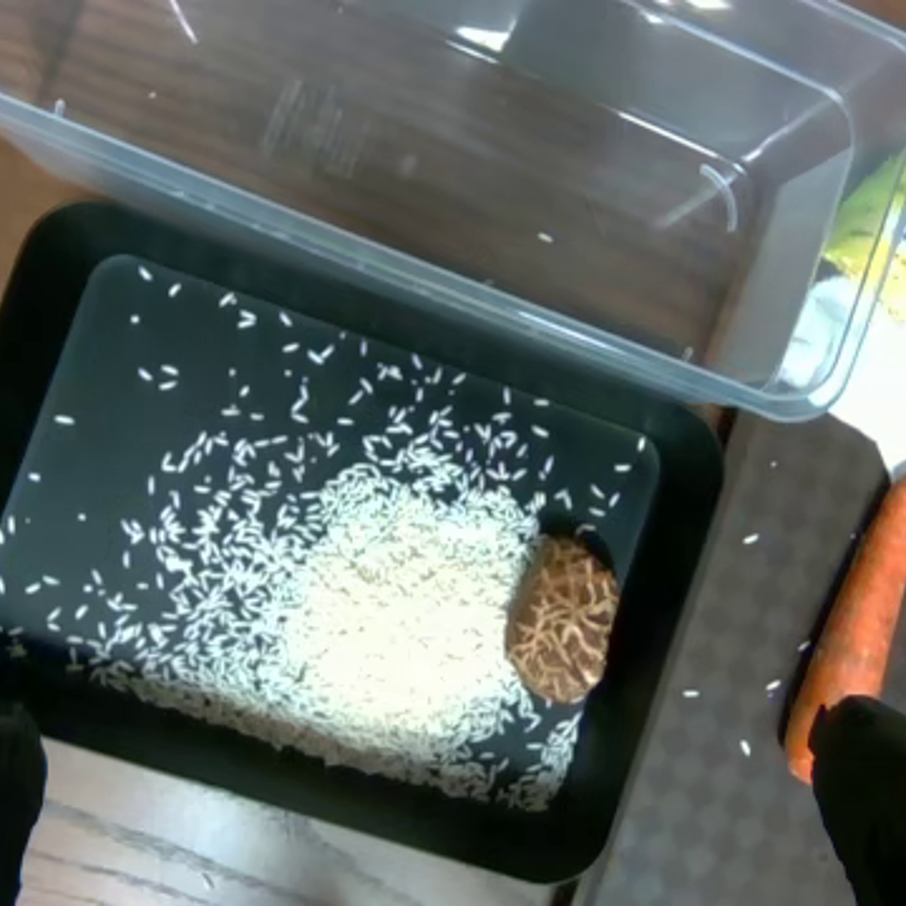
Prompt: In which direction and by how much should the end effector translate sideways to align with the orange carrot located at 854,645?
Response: For the orange carrot located at 854,645: 17.2 centimetres right.

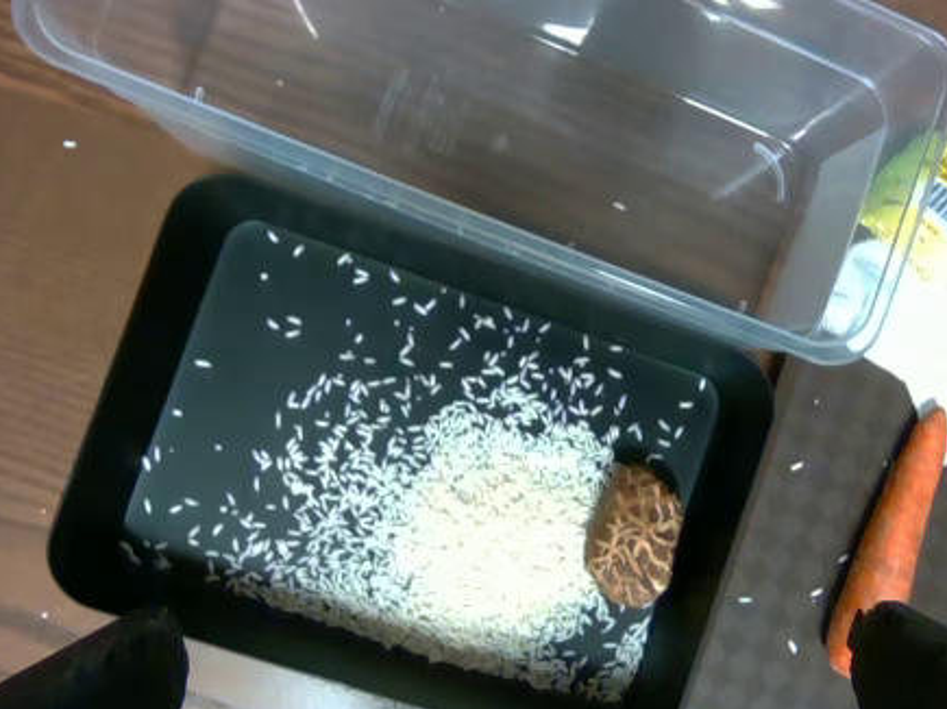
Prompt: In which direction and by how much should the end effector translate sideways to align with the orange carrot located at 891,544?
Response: For the orange carrot located at 891,544: 17.5 centimetres right.

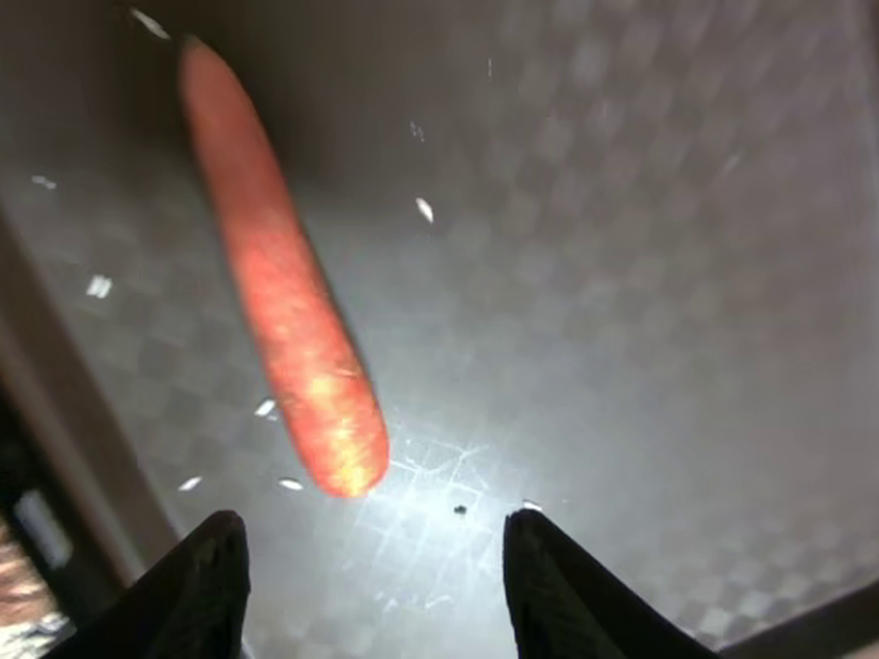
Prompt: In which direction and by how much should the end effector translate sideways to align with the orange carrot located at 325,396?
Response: For the orange carrot located at 325,396: 1.4 centimetres left.

